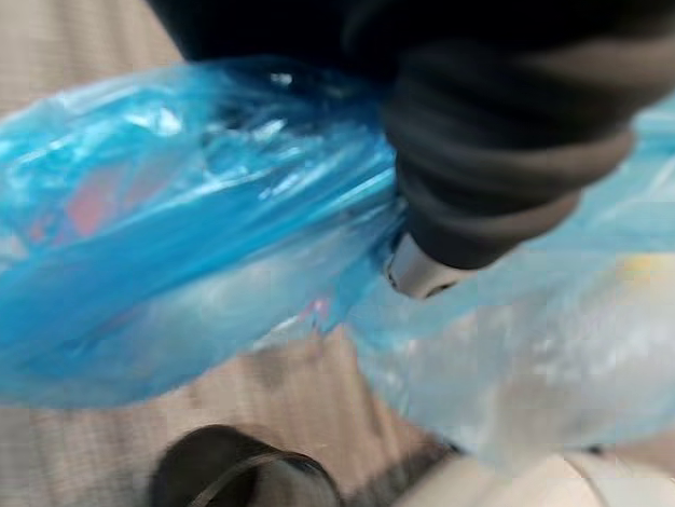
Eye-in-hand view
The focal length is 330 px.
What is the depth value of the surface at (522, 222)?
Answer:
63 millimeters.
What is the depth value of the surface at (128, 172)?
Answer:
76 millimeters.
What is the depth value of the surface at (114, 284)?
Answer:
86 millimeters.
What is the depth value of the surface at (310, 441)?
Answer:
657 millimeters.
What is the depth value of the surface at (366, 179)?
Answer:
87 millimeters.
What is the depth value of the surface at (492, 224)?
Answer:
63 millimeters.
